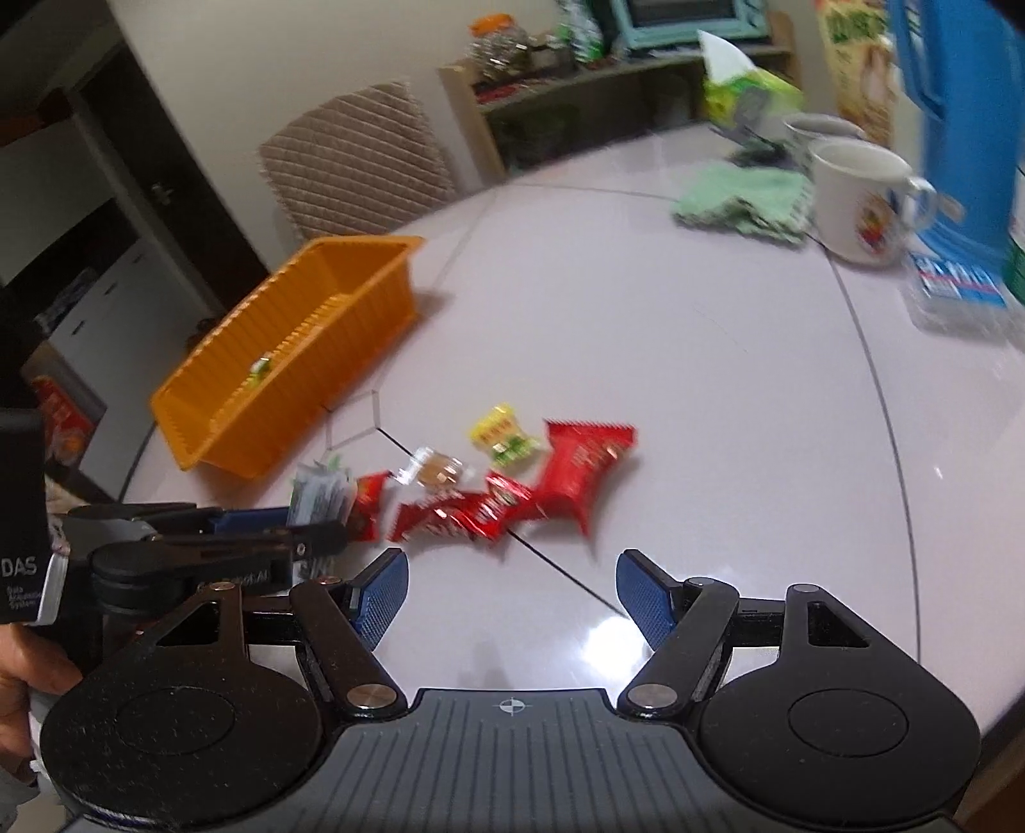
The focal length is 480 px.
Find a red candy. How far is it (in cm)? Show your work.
Location: (360, 525)
Edges: (360, 541), (373, 473)
Size in pixels = √((373 − 360)² + (541 − 473)²) = 69 px
Physical size ≈ 4.3 cm
Distance from the camera = focal length × physical size ÷ size in pixels = 480 × 4.3 ÷ 69 = 29.9 cm
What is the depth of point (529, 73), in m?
0.909
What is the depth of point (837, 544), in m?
0.188
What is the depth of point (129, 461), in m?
1.780
